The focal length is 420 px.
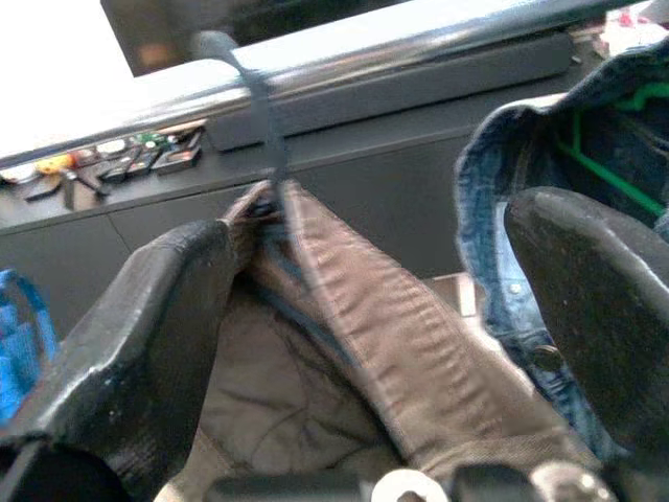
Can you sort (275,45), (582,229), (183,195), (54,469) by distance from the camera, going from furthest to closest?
(183,195) → (275,45) → (582,229) → (54,469)

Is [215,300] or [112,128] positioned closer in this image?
[215,300]

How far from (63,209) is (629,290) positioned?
1.056 metres

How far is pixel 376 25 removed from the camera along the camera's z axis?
15.8 centimetres

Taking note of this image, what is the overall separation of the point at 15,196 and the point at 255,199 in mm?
1198

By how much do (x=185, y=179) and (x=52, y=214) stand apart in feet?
0.985

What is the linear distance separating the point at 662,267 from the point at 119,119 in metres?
0.202

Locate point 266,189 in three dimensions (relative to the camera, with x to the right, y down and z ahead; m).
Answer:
(-0.029, -0.023, 0.174)

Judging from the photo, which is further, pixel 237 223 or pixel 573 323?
pixel 237 223

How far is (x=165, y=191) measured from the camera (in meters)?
0.853

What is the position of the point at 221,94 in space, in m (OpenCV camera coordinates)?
(-0.048, -0.063, 0.174)

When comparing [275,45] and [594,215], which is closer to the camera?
[594,215]

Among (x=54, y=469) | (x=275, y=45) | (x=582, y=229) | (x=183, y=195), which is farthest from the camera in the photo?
(x=183, y=195)

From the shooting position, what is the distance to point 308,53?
0.536 feet

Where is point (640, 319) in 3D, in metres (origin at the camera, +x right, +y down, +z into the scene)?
(0.045, 0.011, 0.061)

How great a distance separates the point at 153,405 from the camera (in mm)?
61

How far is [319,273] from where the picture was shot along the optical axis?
0.511 feet

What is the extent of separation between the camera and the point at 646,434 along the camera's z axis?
0.206 feet

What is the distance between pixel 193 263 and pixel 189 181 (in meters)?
0.850

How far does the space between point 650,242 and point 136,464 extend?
0.086m

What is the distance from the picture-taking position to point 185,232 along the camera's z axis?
8.2 cm

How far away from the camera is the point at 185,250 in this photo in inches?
2.90

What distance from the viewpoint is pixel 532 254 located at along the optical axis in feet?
0.300
